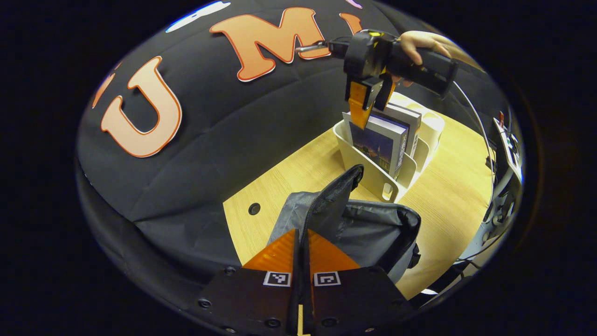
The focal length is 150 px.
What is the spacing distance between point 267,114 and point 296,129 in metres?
0.15

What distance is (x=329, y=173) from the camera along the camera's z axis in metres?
0.54

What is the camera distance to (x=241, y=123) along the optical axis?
0.44 meters

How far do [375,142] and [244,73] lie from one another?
0.41 m

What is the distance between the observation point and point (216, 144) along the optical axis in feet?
1.44

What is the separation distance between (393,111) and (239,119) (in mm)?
443

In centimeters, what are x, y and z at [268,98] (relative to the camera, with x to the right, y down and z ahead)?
(-9.4, -26.5, 41.9)

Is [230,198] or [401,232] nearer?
[401,232]

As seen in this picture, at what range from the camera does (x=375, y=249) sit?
294mm

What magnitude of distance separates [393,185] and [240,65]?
0.53 meters

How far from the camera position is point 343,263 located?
7.9cm

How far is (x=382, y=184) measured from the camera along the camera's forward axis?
13.27 inches

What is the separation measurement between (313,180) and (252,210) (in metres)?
0.28

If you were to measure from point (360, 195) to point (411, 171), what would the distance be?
0.19 m

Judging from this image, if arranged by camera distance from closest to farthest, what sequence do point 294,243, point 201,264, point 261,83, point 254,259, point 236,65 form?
point 254,259 → point 294,243 → point 236,65 → point 261,83 → point 201,264

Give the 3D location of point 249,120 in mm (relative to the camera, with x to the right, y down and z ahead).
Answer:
(-157, -189, 444)

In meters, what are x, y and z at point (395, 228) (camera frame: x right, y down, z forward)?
(0.256, 0.171, 0.303)

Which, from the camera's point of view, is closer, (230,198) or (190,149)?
(190,149)

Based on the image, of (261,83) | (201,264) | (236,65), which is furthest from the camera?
(201,264)

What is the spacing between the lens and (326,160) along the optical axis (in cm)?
57.9

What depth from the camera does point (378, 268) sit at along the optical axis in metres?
0.06

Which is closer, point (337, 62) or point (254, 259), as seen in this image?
point (254, 259)

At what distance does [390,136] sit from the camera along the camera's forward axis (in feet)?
0.83
